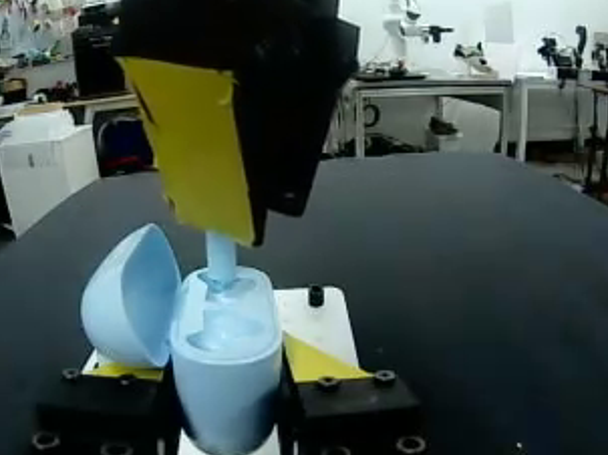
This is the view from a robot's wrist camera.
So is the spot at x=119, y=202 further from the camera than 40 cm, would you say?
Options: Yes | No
Yes
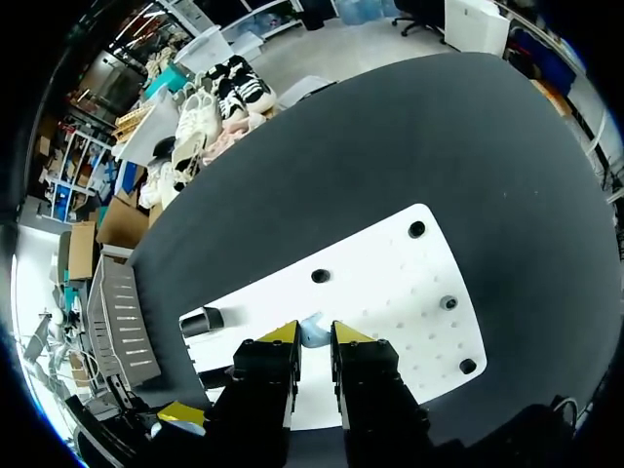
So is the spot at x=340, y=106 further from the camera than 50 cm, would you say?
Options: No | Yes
No
